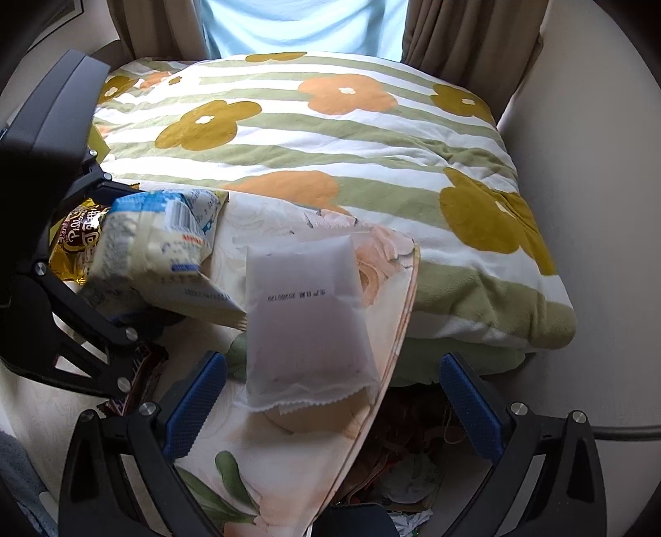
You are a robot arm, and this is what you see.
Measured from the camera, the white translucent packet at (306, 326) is 113 millimetres away.
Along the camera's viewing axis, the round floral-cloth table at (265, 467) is 111 millimetres out.
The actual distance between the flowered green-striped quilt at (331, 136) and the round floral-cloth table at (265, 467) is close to 554 millimetres.
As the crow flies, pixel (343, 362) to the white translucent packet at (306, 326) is 24 millimetres.
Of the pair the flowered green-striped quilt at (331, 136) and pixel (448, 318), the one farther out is the flowered green-striped quilt at (331, 136).
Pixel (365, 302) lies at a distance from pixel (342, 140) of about 451 millimetres.
